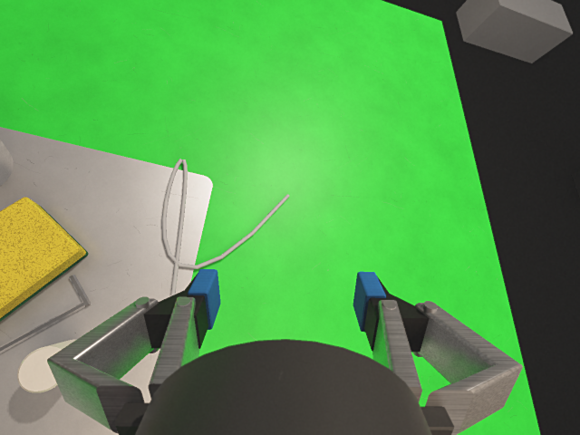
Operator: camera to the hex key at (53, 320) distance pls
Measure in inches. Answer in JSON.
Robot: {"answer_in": 10.1}
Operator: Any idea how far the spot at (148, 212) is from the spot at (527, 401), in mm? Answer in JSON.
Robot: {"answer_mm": 556}
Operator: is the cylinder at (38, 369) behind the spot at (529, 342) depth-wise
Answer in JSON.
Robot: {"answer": false}
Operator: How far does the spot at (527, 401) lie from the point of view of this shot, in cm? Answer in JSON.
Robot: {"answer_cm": 39.7}
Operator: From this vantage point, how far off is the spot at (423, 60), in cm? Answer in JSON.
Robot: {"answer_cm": 54.5}
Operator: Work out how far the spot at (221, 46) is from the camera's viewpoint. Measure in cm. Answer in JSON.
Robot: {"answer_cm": 40.8}
